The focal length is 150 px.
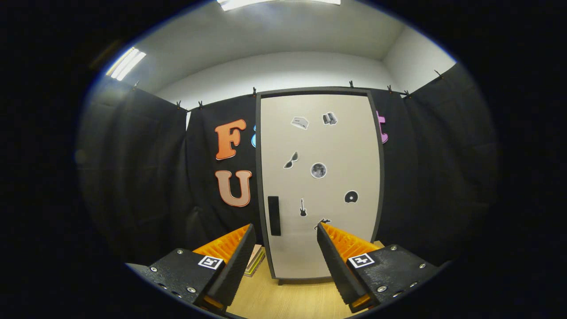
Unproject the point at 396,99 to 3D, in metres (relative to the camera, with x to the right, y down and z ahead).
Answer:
(0.965, -0.667, 0.876)

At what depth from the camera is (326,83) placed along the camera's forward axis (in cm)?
102.8

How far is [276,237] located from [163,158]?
36.51 inches

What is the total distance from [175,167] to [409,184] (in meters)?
1.737

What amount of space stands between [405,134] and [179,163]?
5.792ft

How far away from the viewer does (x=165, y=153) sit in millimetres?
744

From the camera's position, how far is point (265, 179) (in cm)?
37.0

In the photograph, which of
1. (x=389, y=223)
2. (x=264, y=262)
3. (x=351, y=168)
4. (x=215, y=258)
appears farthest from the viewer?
(x=389, y=223)

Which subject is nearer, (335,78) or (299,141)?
(299,141)

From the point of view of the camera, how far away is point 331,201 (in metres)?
0.356

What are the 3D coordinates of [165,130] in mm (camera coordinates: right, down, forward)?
(-871, -288, 746)

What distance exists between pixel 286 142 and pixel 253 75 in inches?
47.84

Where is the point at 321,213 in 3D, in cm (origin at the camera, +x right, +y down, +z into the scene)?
(9.1, 14.5, 35.8)

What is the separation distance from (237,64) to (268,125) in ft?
4.818

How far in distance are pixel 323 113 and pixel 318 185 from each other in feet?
0.726

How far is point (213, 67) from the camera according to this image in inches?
46.45

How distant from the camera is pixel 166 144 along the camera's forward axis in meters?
0.760

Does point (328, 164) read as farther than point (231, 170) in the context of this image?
No

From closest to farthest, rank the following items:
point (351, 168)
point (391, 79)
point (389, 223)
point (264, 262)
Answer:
point (351, 168) < point (264, 262) < point (389, 223) < point (391, 79)

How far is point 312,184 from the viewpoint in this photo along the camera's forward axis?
360mm

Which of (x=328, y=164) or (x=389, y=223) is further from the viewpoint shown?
(x=389, y=223)

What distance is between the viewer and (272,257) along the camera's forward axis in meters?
0.373

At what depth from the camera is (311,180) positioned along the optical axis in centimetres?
36.1
